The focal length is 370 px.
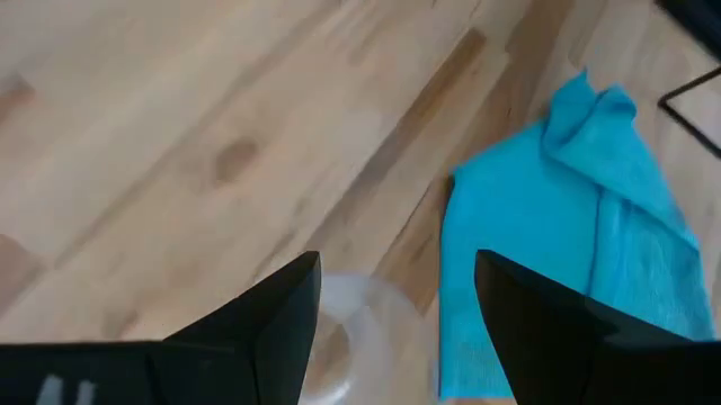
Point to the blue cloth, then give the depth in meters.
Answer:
(564, 225), 0.285 meters

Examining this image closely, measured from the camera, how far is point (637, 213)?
30.3cm

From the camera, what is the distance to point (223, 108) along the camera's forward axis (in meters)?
0.23

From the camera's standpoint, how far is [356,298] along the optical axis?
22.4 centimetres

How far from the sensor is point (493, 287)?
93mm

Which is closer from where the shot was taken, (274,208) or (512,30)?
(274,208)

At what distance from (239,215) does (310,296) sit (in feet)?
0.46

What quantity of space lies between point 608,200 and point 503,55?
5.94 inches

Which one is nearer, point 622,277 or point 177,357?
point 177,357

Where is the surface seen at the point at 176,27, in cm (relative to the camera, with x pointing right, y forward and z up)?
(-12.2, 22.9, 11.2)

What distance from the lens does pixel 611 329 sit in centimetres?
6.2

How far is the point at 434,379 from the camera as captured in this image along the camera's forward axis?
0.23 meters

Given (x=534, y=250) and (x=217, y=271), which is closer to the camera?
(x=217, y=271)

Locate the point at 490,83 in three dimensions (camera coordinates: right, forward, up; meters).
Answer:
(0.102, 0.303, 0.100)

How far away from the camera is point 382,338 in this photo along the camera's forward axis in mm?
223

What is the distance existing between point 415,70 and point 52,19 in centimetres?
23.0

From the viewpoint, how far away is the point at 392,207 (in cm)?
24.7

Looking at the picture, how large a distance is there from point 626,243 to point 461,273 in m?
0.16
